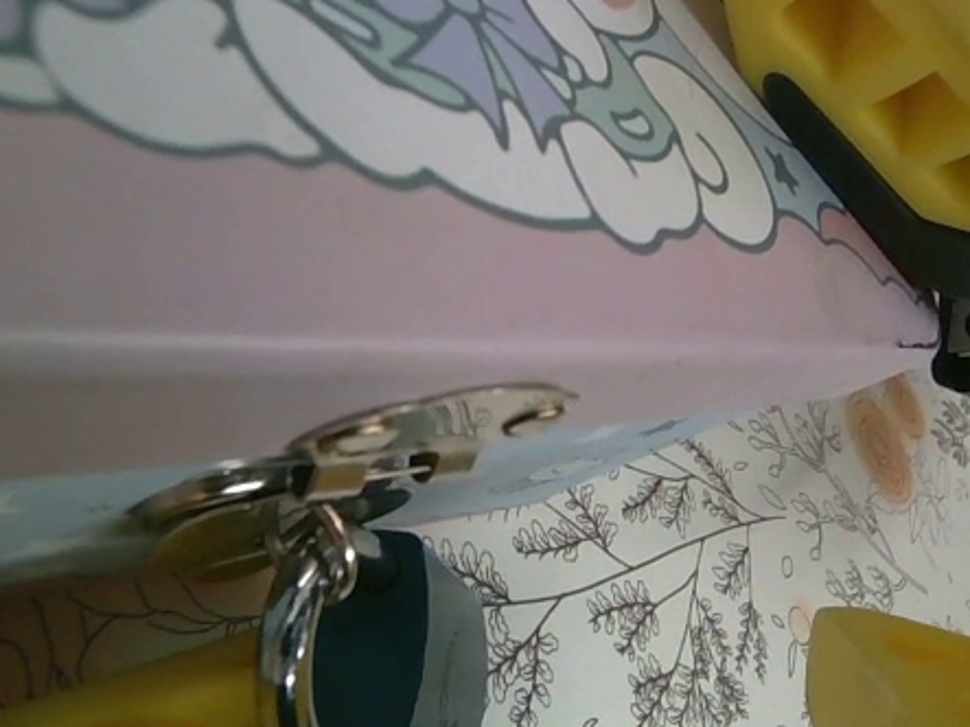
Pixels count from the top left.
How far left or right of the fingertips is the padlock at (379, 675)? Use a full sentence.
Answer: The left-right offset of the padlock at (379, 675) with respect to the end effector is 19 millimeters to the left.
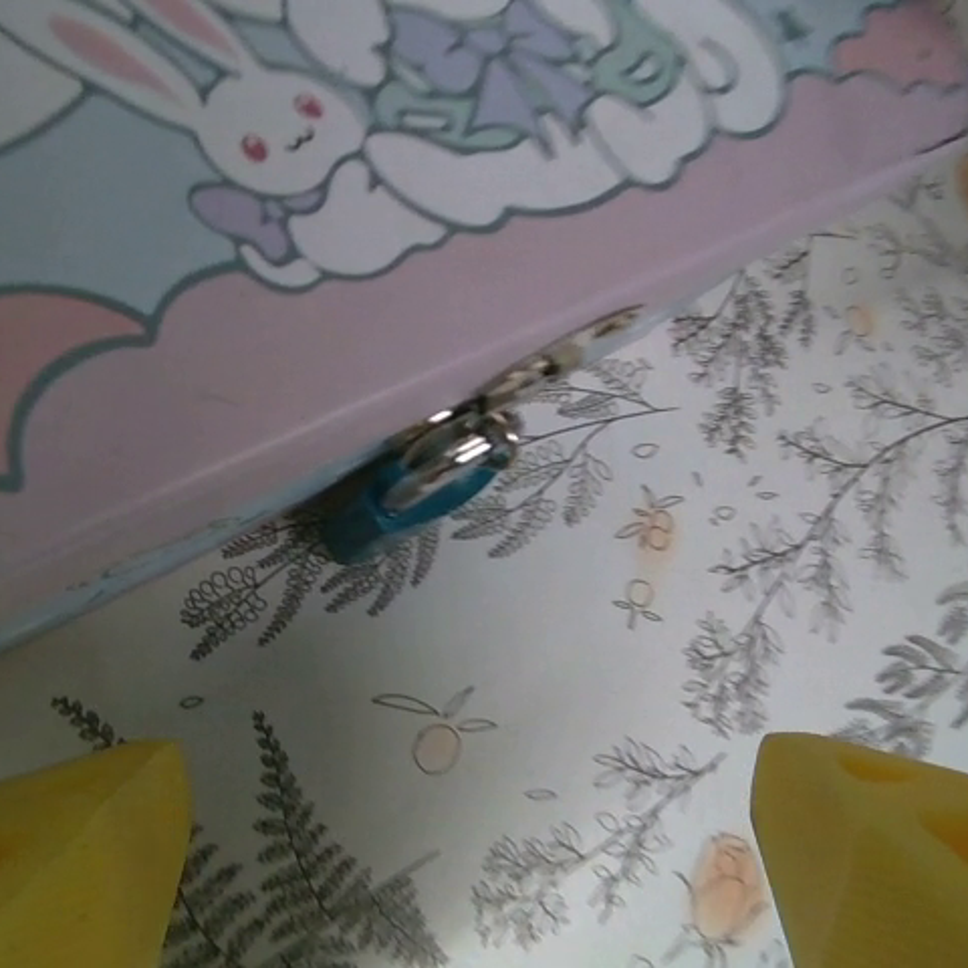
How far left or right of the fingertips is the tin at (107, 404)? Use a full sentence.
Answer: The left-right offset of the tin at (107, 404) with respect to the end effector is 25 millimeters to the left.
